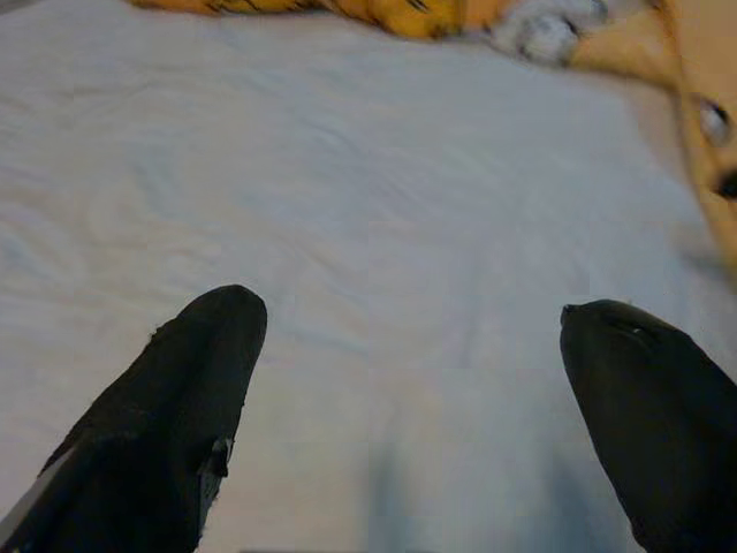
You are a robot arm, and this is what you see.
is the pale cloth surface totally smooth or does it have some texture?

It has faint wrinkles and creases across it.

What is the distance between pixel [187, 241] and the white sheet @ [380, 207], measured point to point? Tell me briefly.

The distance separating pixel [187, 241] and the white sheet @ [380, 207] is roughly 0.138 metres.

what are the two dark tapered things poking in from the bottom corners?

the gripper's fingers

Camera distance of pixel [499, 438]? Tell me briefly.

Pixel [499, 438] is at a depth of 0.226 metres.

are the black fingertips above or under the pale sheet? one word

Above

